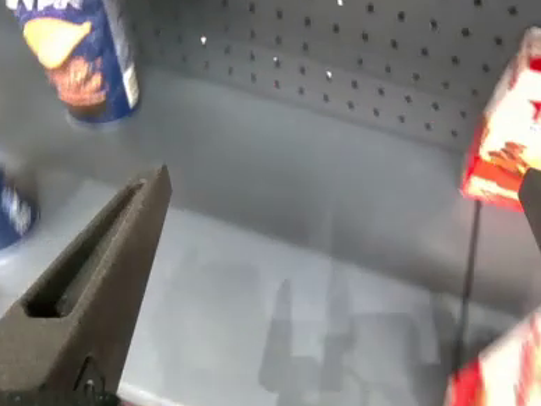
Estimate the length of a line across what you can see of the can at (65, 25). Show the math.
Actual span ≈ 7.6 cm
Edges: (27, 41), (118, 5)
Apparent span = √((118 − 27)² + (41 − 5)²) = 98 px
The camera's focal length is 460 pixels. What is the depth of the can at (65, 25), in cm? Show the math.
Distance = focal length × actual span / apparent span = 460 × 7.6 / 98 = 35.7 cm
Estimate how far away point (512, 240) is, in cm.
39.5
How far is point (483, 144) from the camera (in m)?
0.37
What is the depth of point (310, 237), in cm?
37.9
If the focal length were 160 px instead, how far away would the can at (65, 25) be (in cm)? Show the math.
Distance = focal length × actual span / apparent span = 160 × 7.6 / 98 = 12.4 cm
